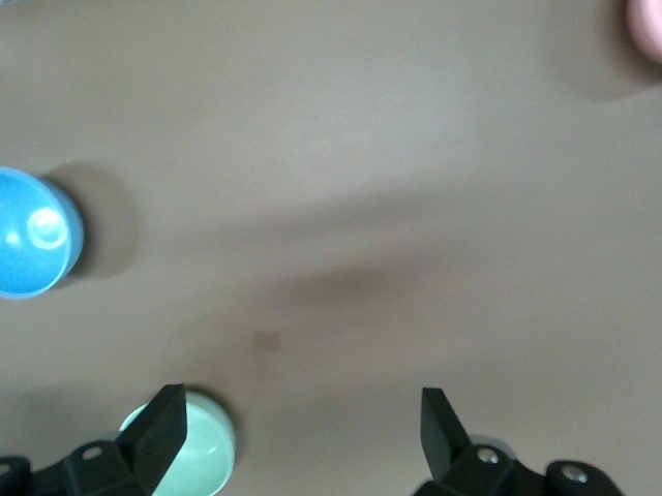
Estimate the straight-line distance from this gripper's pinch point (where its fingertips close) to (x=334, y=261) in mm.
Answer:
293

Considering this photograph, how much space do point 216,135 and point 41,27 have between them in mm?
215

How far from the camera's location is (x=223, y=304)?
47.0 centimetres

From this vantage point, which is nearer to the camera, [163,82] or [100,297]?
[163,82]

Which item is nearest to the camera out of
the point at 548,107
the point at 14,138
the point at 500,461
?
the point at 500,461

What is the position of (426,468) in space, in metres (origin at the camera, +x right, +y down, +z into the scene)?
(0.116, 0.274, 0.497)

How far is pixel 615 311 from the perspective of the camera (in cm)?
44.5

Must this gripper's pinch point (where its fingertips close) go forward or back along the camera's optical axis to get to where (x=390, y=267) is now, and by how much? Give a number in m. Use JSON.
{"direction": "forward", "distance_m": 0.286}

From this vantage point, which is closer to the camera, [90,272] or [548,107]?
[548,107]

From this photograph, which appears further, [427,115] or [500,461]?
[427,115]

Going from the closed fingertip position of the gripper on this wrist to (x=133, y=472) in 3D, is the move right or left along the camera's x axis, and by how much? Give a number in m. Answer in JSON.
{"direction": "left", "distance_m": 0.045}

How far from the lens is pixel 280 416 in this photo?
494 mm

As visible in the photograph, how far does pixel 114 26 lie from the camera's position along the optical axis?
41.7cm

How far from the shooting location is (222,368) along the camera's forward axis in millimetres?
486

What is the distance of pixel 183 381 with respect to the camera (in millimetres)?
493

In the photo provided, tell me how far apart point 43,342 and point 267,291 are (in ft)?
0.961

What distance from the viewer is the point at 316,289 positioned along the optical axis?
460 millimetres

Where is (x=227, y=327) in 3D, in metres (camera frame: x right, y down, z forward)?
(-0.127, 0.092, 0.475)

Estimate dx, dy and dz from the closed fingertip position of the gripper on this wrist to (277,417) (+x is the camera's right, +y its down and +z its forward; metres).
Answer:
(-0.059, 0.149, 0.331)

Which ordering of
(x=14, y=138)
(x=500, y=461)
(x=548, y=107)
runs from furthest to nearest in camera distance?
1. (x=14, y=138)
2. (x=548, y=107)
3. (x=500, y=461)

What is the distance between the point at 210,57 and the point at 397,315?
0.347m

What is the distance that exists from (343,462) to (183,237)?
341mm

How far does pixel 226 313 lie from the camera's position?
1.549 ft

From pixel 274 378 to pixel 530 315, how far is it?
1.008 feet

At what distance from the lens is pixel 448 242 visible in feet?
1.447

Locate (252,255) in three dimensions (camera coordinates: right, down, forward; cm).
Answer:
(-9.2, 0.7, 45.7)

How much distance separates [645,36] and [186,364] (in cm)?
59.0
